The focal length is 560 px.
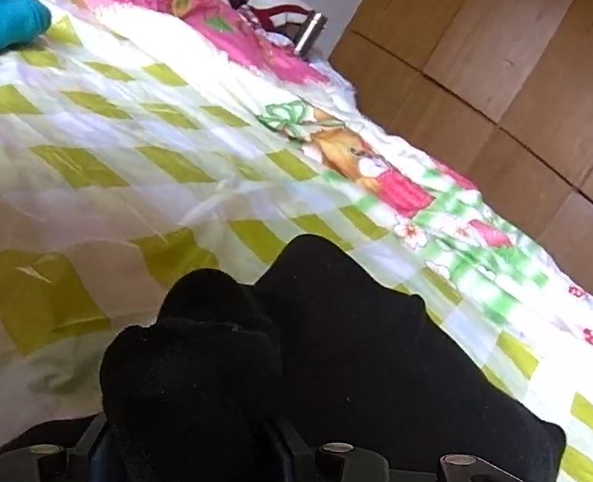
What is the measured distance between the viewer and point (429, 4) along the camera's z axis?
7.544 ft

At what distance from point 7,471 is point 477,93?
2422mm

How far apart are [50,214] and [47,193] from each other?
0.075 ft

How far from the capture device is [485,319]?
58.9cm

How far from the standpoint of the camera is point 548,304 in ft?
2.37

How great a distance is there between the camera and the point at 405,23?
2362 mm

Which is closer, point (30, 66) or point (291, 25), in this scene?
point (30, 66)

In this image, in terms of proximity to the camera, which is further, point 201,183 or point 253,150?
point 253,150

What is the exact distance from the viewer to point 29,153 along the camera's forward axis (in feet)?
1.10

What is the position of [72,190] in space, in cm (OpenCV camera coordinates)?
(-13.6, -3.3, 32.6)

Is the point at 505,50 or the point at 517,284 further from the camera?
the point at 505,50

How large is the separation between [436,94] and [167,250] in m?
2.21

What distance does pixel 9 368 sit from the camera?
0.623 feet

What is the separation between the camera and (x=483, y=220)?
0.91 m

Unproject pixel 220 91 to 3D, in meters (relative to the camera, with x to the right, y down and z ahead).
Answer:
(-0.102, -0.213, 0.781)

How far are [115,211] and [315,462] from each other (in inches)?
10.49

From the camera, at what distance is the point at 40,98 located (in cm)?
43.0

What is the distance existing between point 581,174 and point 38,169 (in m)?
2.22

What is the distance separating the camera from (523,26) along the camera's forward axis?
2120 millimetres

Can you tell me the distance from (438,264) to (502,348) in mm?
142

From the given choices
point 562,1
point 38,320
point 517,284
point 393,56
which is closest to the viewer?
point 38,320

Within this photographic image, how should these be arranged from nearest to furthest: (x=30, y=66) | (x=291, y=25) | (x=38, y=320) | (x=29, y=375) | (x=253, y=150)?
(x=29, y=375)
(x=38, y=320)
(x=30, y=66)
(x=253, y=150)
(x=291, y=25)

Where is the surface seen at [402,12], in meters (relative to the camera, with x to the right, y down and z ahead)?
(0.503, -1.017, 2.363)
